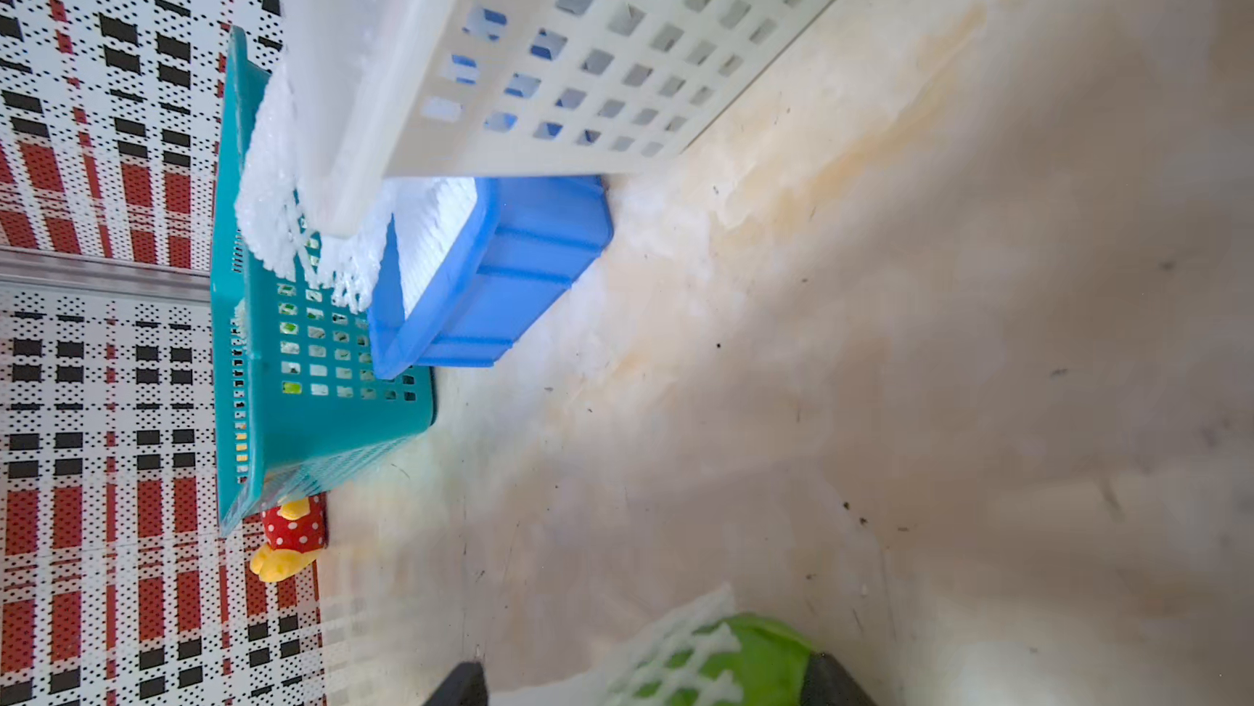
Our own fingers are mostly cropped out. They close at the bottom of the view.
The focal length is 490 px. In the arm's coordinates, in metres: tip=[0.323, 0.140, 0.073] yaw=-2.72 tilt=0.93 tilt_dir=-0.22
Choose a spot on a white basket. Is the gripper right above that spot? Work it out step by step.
White basket: at (408, 46)
Where the gripper would land: (809, 612)
Error right in the picture ≈ -0.011 m
Error up in the picture ≈ 0.106 m
Picture right, in the arm's axes = (cos(yaw), sin(yaw)) = (cos(-2.72), sin(-2.72)) = (-0.912, -0.409)
Picture up, in the arm's axes = (-sin(yaw), cos(yaw)) = (0.409, -0.912)
Move = error right × picture right + error up × picture up = -0.011 × (-0.912, -0.409) + 0.106 × (0.409, -0.912) = (0.053, -0.092) m
Goal = tip + move = (0.323, 0.140) + (0.053, -0.092) = (0.376, 0.048) m
Length of the move = √(0.053² + (-0.092)²) = 0.106 m
Lined up (within 0.02 m)? 0.106 ≥ 0.02, so no
